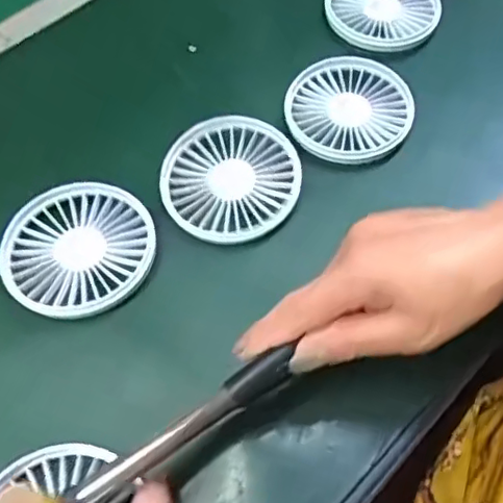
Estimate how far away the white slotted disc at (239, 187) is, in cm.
40.5
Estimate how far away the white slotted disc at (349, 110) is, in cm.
44.3
